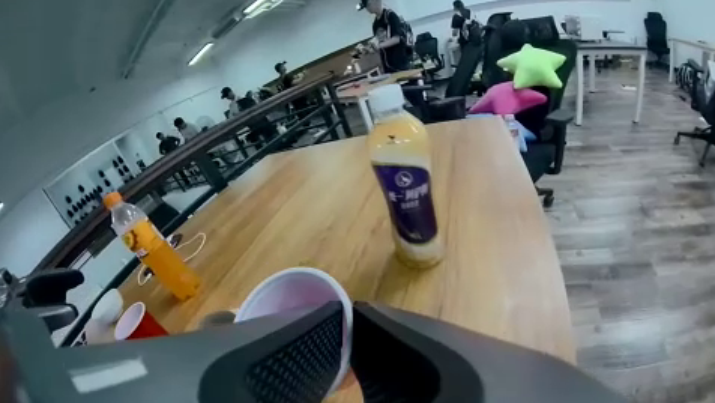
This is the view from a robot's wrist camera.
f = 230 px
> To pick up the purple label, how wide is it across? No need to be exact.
roughly 47 millimeters
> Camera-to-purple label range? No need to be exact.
roughly 216 millimeters
